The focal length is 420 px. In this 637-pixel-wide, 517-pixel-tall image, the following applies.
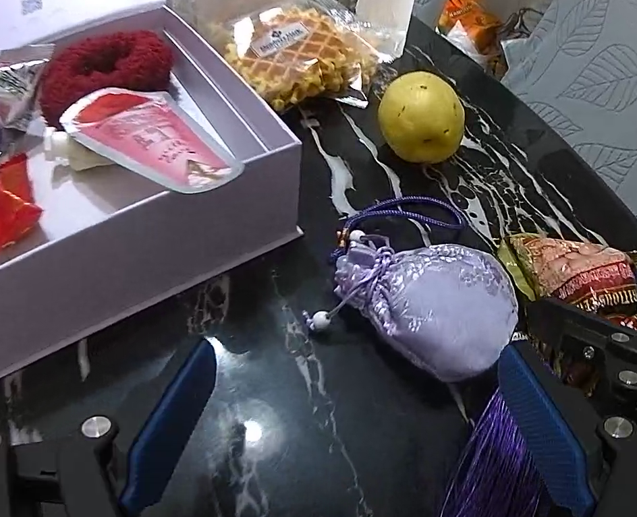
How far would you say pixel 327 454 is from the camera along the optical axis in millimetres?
147

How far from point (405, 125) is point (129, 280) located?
164mm

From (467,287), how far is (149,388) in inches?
4.66

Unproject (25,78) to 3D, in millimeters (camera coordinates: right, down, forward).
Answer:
(-197, -112, 203)

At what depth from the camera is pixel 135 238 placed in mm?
149

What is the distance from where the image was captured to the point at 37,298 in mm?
136

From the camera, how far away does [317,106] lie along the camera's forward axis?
28.4cm

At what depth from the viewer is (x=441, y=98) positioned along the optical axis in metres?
0.214

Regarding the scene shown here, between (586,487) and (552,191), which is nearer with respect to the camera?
(586,487)

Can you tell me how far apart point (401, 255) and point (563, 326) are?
0.243 ft

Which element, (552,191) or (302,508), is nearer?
(302,508)

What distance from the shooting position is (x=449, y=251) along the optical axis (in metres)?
0.169

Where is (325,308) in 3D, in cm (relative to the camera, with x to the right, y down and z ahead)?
(0.3, 2.3, 18.7)

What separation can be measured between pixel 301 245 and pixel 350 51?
0.514ft

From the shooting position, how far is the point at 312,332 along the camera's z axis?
0.179 meters

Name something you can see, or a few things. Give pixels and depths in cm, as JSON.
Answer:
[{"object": "dark red scrunchie", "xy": [106, 69], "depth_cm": 23.7}, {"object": "lilac drawstring sachet", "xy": [436, 305], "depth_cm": 15.0}, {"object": "open lilac box", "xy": [119, 298], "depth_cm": 16.6}, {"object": "yellow fruit", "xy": [423, 116], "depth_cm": 21.4}, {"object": "purple tassel", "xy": [490, 474], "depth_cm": 12.7}]

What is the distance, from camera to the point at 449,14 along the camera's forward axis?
64.04 inches

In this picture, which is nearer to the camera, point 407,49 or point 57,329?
point 57,329
